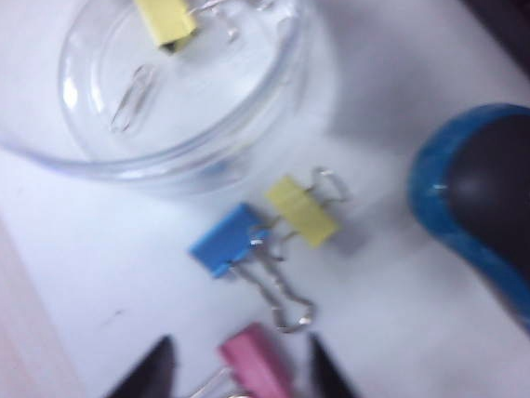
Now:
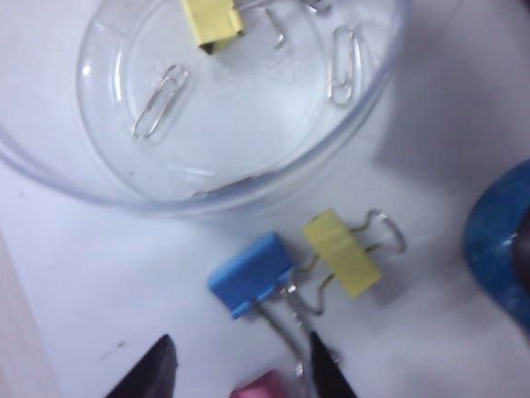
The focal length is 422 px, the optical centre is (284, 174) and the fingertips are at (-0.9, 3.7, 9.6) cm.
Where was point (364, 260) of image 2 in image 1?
[320, 215]
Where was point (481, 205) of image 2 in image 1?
[418, 158]
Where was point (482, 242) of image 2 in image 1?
[419, 189]
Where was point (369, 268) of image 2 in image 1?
[325, 221]
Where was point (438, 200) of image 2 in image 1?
[387, 161]
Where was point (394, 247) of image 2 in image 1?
[339, 198]
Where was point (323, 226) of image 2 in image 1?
[281, 189]
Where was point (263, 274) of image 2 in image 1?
[237, 238]
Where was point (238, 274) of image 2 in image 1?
[214, 239]
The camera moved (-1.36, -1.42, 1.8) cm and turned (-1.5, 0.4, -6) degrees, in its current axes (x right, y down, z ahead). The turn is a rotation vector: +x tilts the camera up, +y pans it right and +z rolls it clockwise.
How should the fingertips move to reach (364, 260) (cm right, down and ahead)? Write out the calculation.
Same point in image 1: (320, 215)
Lens distortion: small
With the camera's turn undone = (320, 215) rotated by (1.5, -0.4, 6) degrees = (313, 207)
Parallax in y = 207 - 260 = -53 px
Pixels from centre = 207 - 174 = 33 px
Depth = (focal length * move down - pixels from centre * move ahead) / parallax = (422 * (-1.42) - 33 * 1.8) / (-53) = (-599.24 - 59.4) / (-53) = -658.64 / (-53) = 12.4 cm
Right of the camera = (x - centre x) * depth / focal length = (364 - 284) * 12.4 / 422 = 2.4 cm
Down from the camera = (y - centre y) * depth / focal length = (260 - 174) * 12.4 / 422 = 2.5 cm
From the fingertips = (right, down, depth) - fingertips = (2.4, 2.5, 12.4) - (-0.9, 3.7, 9.6) = (3.3, -1.2, 2.8) cm
Between the fingers? no
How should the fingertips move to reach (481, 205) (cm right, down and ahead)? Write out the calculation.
Same point in image 1: (418, 158)
Lens distortion: small
With the camera's turn undone = (418, 158) rotated by (1.5, -0.4, 6) degrees = (416, 161)
Parallax in x = 416 - 481 = -65 px
Pixels from centre = 416 - 284 = 132 px
Depth = (focal length * move right - pixels from centre * move ahead) / parallax = (422 * (-1.36) - 132 * 1.8) / (-65) = (-573.92 - 237.6) / (-65) = -811.52 / (-65) = 12.5 cm
Right of the camera = (x - centre x) * depth / focal length = (481 - 284) * 12.5 / 422 = 5.8 cm
Down from the camera = (y - centre y) * depth / focal length = (205 - 174) * 12.5 / 422 = 0.9 cm
From the fingertips = (right, down, depth) - fingertips = (5.8, 0.9, 12.5) - (-0.9, 3.7, 9.6) = (6.7, -2.8, 2.9) cm
Between the fingers? no
